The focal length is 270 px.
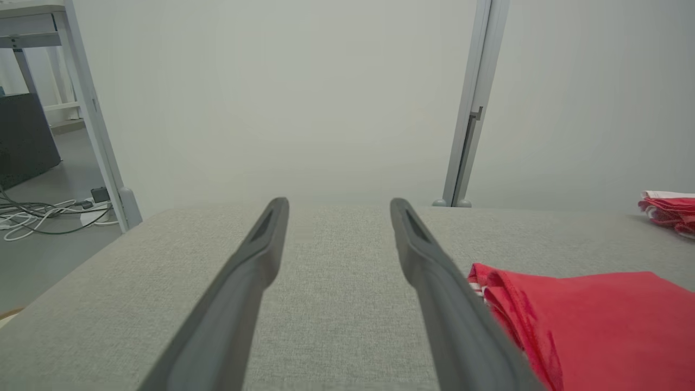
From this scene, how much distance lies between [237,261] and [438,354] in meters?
0.057

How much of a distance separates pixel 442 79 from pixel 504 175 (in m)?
0.326

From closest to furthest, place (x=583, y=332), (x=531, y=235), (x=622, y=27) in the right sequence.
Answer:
(x=583, y=332) → (x=531, y=235) → (x=622, y=27)

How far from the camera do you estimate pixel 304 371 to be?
205 mm

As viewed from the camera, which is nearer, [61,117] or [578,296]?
[578,296]

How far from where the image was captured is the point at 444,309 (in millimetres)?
65

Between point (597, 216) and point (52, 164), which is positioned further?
point (52, 164)

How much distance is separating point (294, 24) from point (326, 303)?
2.076ft

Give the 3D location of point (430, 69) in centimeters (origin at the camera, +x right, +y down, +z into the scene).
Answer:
(20.5, -28.2, 64.8)

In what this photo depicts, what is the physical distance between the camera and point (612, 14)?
1.864ft

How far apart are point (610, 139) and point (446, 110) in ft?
1.471

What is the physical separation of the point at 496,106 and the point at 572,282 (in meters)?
0.541

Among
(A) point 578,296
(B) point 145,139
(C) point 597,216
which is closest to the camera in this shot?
(A) point 578,296

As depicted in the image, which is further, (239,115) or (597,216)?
(239,115)

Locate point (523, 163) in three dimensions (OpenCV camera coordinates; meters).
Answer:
(0.488, -0.058, 0.726)

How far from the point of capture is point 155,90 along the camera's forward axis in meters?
0.720

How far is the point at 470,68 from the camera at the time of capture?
0.641 metres

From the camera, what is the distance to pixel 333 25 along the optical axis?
0.627 metres

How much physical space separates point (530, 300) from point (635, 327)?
0.272 feet

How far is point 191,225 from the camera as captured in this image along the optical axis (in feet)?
1.376

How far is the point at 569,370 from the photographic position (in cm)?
17.2

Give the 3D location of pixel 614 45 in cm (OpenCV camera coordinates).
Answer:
(63.0, -32.7, 59.2)

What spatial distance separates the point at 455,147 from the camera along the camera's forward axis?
72.3cm
